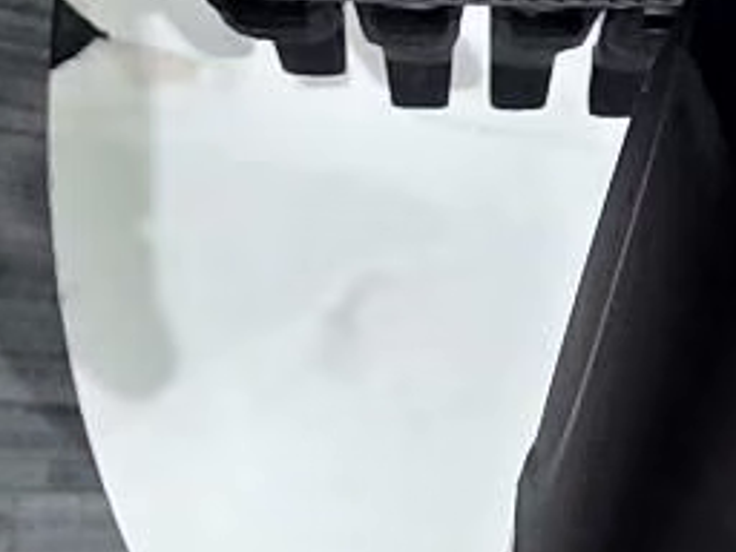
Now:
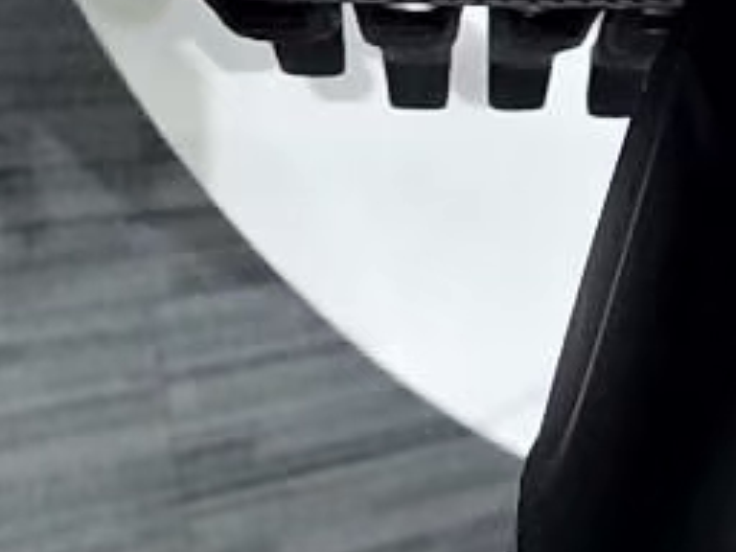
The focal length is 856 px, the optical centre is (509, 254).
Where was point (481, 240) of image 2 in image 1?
out of view
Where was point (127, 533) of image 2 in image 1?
out of view
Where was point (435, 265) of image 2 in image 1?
out of view
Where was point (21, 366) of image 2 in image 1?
out of view
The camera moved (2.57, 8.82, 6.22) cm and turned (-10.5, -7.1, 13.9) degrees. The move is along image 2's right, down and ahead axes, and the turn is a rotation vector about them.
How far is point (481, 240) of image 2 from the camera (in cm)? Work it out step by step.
Match in image 1: out of view, so can't triangulate
Estimated depth ≈ 25.6 cm
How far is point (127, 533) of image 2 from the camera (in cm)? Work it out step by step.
Match in image 1: out of view, so can't triangulate
Estimated depth ≈ 67.5 cm
